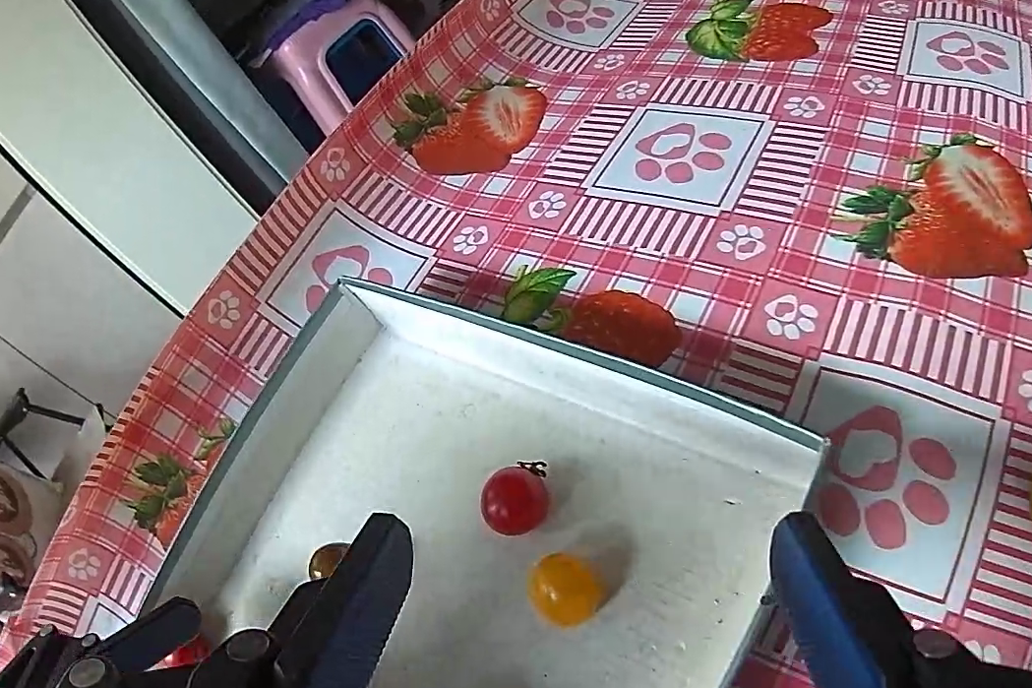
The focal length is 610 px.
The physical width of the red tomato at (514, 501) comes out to 21 millimetres.
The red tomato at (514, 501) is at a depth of 182 millimetres.
